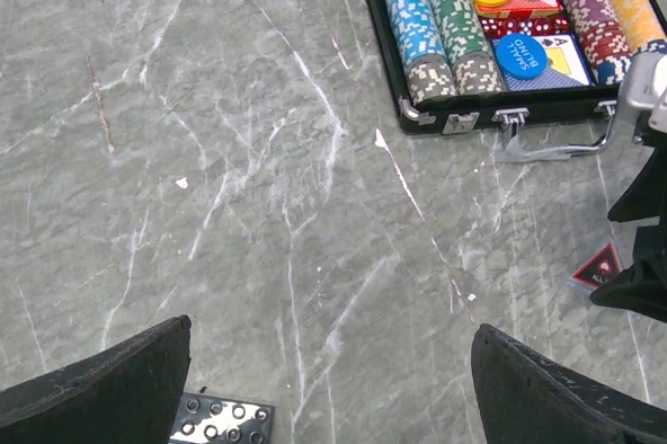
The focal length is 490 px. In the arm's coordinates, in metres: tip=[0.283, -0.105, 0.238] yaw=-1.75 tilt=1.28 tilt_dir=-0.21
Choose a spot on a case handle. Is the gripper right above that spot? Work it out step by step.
Case handle: pixel (510, 117)
Where the gripper would land: (303, 411)
Gap right in the picture ≈ 0.168 m
Gap up in the picture ≈ 0.252 m
Picture right, in the arm's axes = (cos(yaw), sin(yaw)) = (cos(-1.75), sin(-1.75)) = (-0.178, -0.984)
Picture up, in the arm's axes = (-sin(yaw), cos(yaw)) = (0.984, -0.178)
Move = gap right × picture right + gap up × picture up = 0.168 × (-0.178, -0.984) + 0.252 × (0.984, -0.178) = (0.218, -0.210) m
Target = tip + move = (0.283, -0.105) + (0.218, -0.210) = (0.501, -0.315) m
Length of the move = √(0.218² + (-0.210)²) = 0.303 m
Lined up (within 0.02 m)? 0.303 ≥ 0.02, so no
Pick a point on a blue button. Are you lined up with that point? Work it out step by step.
Blue button: pixel (521, 53)
Where the gripper would land: (303, 411)
Gap right in the picture ≈ 0.184 m
Gap up in the picture ≈ 0.324 m
Picture right, in the arm's axes = (cos(yaw), sin(yaw)) = (cos(-1.75), sin(-1.75)) = (-0.178, -0.984)
Picture up, in the arm's axes = (-sin(yaw), cos(yaw)) = (0.984, -0.178)
Move = gap right × picture right + gap up × picture up = 0.184 × (-0.178, -0.984) + 0.324 × (0.984, -0.178) = (0.286, -0.239) m
Target = tip + move = (0.283, -0.105) + (0.286, -0.239) = (0.569, -0.344) m
Length of the move = √(0.286² + (-0.239)²) = 0.373 m
Lined up (within 0.02 m)? 0.373 ≥ 0.02, so no
